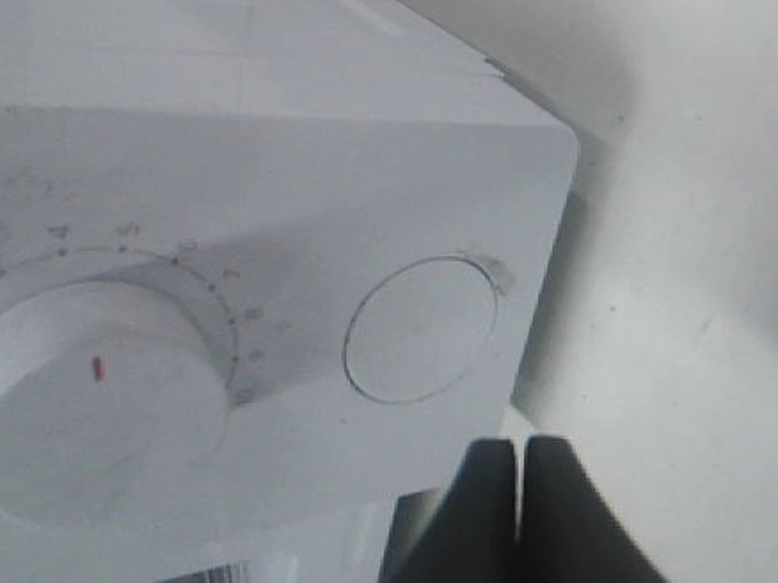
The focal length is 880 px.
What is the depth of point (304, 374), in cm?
17.2
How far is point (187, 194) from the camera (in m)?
0.14
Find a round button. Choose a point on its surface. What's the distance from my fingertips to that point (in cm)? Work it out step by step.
Where the fingertips would meet: pixel (511, 503), depth ≈ 12.0 cm
Round button: pixel (93, 391), depth ≈ 13.2 cm
Ahead = object depth − fingertip depth = 13.2 − 12.0 = 1.2 cm
Right of the fingertips ≈ -6.2 cm
Down from the fingertips ≈ -1.4 cm
Total distance = √(ahead² + right² + down²) = √(1.2² + (-6.2)² + (-1.4)²) = 6.5 cm
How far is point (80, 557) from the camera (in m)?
0.17
